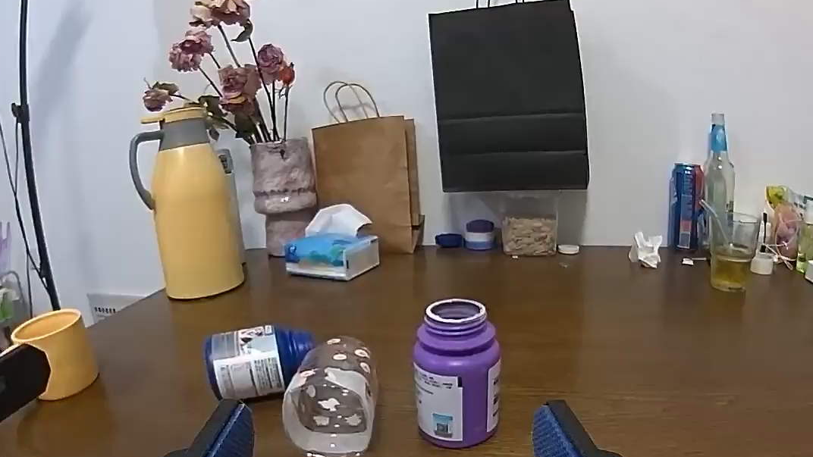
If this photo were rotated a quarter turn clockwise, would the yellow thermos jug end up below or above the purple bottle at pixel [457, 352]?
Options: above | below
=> above
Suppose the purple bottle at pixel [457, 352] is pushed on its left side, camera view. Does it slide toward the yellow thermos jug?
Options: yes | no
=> no
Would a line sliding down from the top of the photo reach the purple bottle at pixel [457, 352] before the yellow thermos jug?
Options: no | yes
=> no
